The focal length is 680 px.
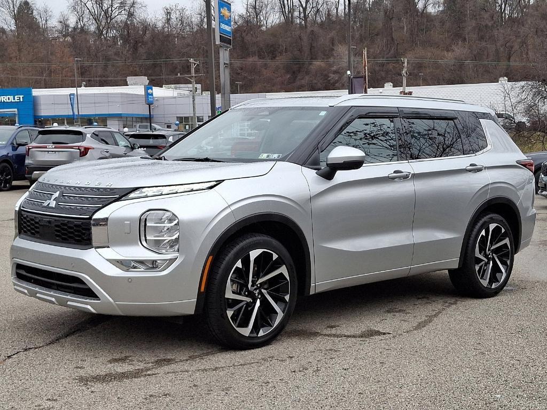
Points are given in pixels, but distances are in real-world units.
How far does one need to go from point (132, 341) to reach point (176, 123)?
68.5 metres

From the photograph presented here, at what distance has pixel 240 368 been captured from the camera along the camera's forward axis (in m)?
4.29

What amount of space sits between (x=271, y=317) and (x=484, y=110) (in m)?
3.35

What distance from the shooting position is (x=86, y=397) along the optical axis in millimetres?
3785

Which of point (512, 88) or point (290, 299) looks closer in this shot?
point (290, 299)

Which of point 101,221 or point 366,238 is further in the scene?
point 366,238

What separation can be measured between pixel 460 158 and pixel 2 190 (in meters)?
14.6

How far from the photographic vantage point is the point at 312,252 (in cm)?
493

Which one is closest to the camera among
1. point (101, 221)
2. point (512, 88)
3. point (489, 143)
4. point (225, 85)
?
point (101, 221)

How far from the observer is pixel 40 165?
651 inches

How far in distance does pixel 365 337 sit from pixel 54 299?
2.20 metres

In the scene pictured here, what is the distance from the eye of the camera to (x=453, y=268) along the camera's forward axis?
610cm

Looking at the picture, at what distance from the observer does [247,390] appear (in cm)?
390

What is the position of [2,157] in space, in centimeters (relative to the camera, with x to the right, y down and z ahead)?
(-700, -122, 1770)

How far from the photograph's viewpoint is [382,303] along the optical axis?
611 cm

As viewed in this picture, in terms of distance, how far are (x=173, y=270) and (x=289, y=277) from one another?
914mm

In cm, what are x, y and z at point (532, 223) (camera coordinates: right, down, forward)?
(259, 18, 684)

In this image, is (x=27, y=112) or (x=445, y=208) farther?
(x=27, y=112)

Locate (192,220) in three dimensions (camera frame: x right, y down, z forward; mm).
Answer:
(-504, 98, 4266)

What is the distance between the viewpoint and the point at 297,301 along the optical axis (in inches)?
242

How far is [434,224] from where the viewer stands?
579cm

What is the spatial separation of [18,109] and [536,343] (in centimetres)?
7778

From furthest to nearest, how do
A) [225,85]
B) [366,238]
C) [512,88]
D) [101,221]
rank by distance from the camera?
1. [512,88]
2. [225,85]
3. [366,238]
4. [101,221]
